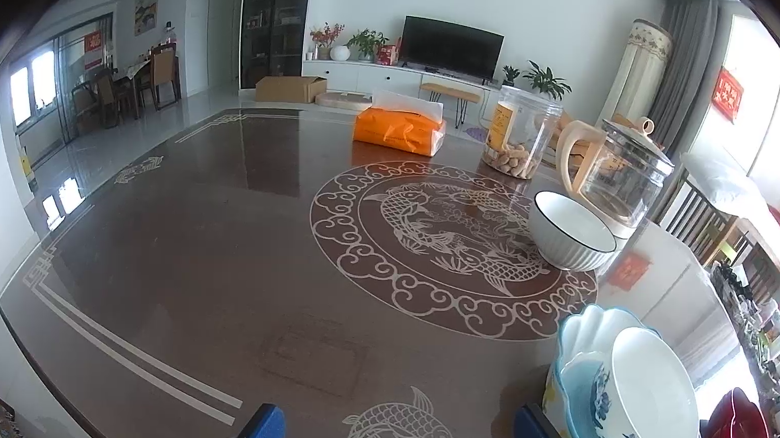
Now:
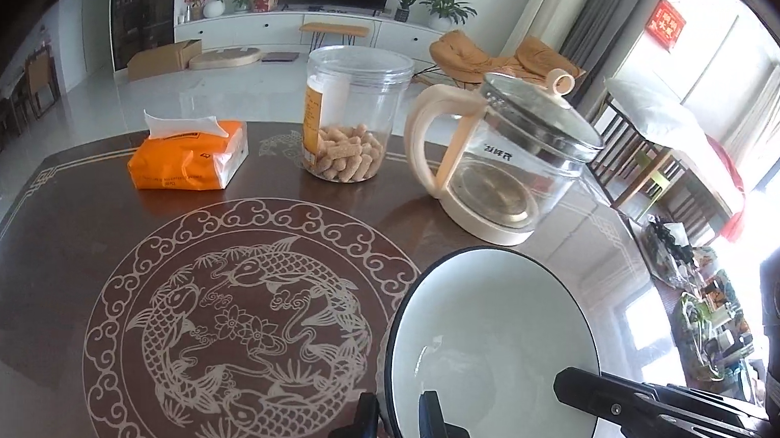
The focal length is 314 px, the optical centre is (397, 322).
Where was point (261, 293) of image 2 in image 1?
[474, 209]
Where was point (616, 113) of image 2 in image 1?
[691, 188]
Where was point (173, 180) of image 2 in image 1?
[394, 139]
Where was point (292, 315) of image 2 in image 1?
[498, 224]
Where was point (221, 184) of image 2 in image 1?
[431, 153]
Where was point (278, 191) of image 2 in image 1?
[470, 168]
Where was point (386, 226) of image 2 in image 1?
hidden
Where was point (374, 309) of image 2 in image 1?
hidden
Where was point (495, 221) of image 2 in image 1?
[611, 215]
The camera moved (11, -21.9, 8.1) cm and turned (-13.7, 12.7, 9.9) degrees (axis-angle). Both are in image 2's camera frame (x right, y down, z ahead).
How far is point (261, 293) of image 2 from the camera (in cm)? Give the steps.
In image 1: (474, 209)
Lens distortion: too large to triangulate
Depth ≈ 26.8 cm
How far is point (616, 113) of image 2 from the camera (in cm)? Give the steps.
In image 1: (691, 188)
Lens distortion: too large to triangulate
Depth ≈ 136.7 cm
